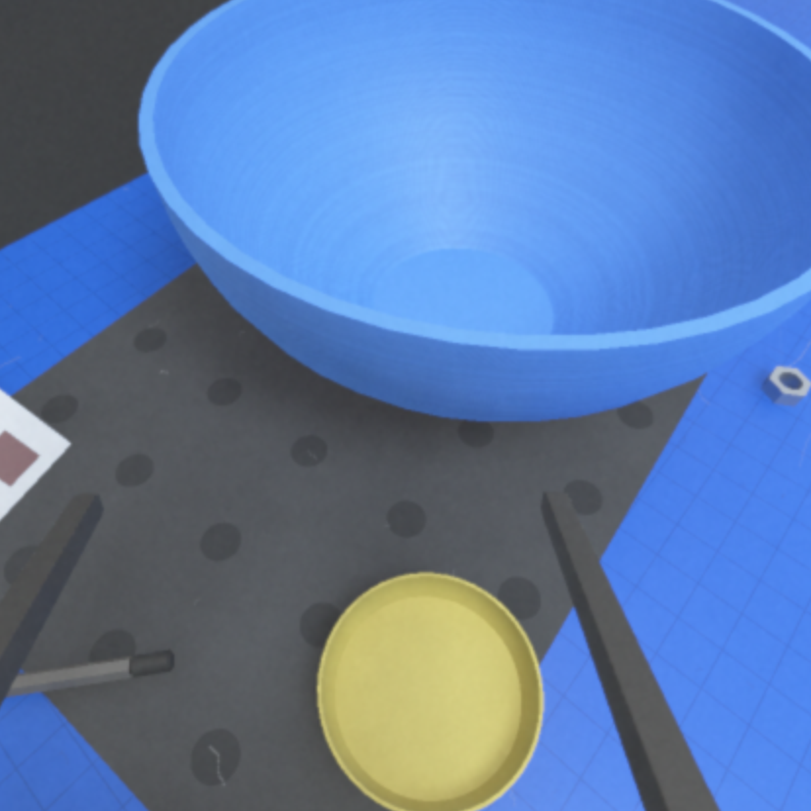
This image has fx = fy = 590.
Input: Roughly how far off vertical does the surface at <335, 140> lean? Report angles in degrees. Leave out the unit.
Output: 37
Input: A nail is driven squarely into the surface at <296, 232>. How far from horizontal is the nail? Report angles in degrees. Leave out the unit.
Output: 43
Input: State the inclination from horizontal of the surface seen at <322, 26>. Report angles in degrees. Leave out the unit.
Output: 77
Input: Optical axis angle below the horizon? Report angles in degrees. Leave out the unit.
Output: 55
